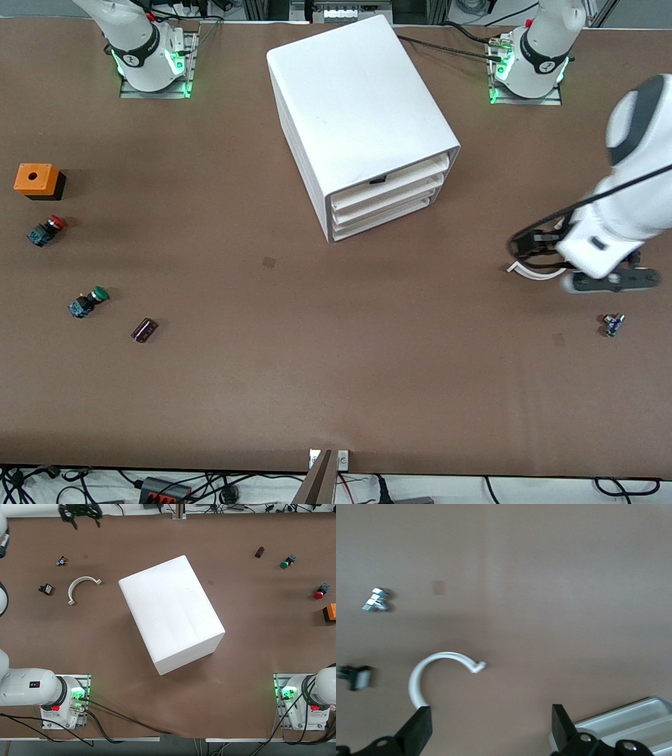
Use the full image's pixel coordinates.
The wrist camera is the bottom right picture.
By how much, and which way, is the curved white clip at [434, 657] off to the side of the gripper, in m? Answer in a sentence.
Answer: Relative to the jaws, the side-to-side position of the curved white clip at [434, 657] is 0.15 metres to the left.
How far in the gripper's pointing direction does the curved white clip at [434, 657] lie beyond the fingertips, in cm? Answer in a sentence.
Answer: Moving straight along its axis, the tool tip reaches the level of the curved white clip at [434, 657] after 29 centimetres.
